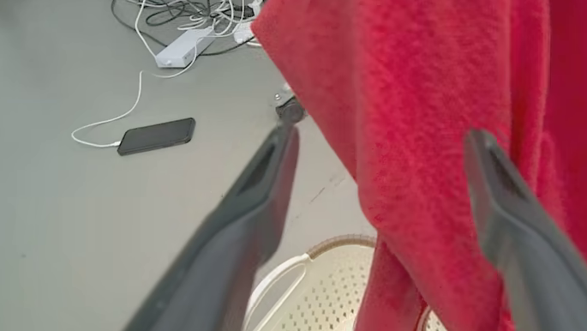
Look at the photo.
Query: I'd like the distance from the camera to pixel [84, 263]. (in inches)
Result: 31.3 inches or so.
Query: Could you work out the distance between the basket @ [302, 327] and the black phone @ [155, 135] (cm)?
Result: Around 64.6 centimeters, point to point.
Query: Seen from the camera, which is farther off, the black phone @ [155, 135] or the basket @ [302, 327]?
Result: The black phone is the farther one.
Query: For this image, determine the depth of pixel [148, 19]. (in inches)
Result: About 61.4 inches from the camera.
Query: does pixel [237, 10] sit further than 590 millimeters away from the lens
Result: yep
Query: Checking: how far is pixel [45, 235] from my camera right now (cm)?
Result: I'd estimate 86.5 centimeters.
